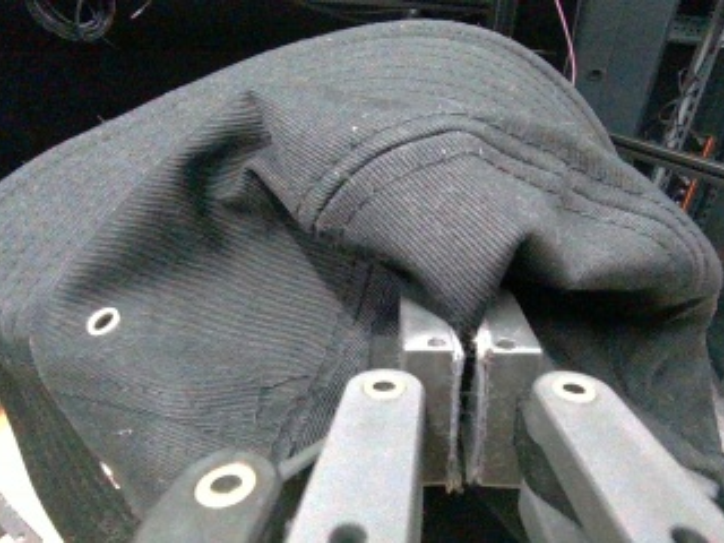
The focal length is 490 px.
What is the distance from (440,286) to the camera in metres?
0.086

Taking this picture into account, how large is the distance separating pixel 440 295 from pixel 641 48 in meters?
1.394

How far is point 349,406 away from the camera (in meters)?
0.067

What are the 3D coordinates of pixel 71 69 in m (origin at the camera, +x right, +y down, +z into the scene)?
(-0.572, -0.401, 1.013)

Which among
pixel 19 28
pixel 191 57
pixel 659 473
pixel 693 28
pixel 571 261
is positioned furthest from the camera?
pixel 693 28

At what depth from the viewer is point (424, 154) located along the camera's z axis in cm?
8.9

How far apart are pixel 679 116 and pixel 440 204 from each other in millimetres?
1922

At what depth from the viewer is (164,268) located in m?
0.118

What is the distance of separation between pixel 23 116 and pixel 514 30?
4.031ft

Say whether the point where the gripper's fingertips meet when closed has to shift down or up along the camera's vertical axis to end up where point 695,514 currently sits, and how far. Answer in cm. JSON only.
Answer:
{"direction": "down", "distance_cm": 1.8}

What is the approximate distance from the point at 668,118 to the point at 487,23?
783mm

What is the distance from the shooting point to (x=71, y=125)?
105.6 cm

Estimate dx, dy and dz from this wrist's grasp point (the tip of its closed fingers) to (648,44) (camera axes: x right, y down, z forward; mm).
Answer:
(687, -567, 1041)

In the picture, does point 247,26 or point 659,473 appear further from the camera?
point 247,26

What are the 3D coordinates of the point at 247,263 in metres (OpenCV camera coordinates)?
(-0.026, -0.002, 0.116)

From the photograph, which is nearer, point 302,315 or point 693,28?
point 302,315

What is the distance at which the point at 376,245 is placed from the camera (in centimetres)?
9.1

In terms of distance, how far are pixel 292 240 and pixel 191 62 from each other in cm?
116.2

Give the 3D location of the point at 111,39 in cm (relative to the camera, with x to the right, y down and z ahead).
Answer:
(-50.0, -46.7, 102.4)

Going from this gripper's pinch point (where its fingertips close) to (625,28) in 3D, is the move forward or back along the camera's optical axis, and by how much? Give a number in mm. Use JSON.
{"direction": "forward", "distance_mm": 1071}

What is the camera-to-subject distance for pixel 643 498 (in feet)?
0.161

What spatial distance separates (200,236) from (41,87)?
1116mm

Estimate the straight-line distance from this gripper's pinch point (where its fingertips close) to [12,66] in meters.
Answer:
1.152

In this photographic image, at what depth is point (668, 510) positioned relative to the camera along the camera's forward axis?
4.7 cm

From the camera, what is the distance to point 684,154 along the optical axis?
102.3 cm

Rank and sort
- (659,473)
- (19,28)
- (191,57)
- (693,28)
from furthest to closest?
(693,28), (191,57), (19,28), (659,473)

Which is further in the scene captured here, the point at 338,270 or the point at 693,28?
the point at 693,28
